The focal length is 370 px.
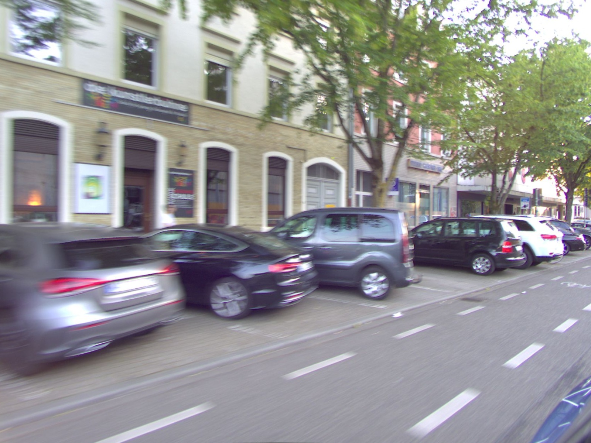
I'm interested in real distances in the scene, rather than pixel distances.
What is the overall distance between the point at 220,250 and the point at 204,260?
29 centimetres

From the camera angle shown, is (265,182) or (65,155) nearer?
(65,155)

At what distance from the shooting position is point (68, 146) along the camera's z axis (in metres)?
8.72

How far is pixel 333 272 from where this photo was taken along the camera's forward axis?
24.7ft

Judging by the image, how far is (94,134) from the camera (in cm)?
909

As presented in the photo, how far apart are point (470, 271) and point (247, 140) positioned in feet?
26.4

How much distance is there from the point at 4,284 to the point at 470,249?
11.2 m

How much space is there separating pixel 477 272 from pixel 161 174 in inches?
377

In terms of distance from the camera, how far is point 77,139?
8.85 metres

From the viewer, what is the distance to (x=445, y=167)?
22.1m

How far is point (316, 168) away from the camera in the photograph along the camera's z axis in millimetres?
14926

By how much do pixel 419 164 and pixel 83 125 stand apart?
16.1 meters

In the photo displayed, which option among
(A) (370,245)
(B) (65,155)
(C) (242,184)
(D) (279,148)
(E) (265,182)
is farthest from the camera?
(E) (265,182)

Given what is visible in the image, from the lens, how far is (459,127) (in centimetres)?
1668

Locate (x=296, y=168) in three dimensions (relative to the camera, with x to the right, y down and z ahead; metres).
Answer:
(0.02, -1.95, 13.91)

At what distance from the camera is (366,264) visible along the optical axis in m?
7.56

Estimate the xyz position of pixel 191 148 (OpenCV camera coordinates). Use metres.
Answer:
(-3.15, -2.14, 10.97)

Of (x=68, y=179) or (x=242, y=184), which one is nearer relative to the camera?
(x=68, y=179)

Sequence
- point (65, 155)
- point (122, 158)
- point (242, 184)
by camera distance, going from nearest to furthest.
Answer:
point (65, 155)
point (122, 158)
point (242, 184)

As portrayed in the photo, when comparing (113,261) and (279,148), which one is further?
(279,148)

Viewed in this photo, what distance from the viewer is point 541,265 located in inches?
519

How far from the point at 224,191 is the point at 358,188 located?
8.65 metres

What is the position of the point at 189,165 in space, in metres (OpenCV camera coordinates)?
(-3.20, -1.62, 10.92)
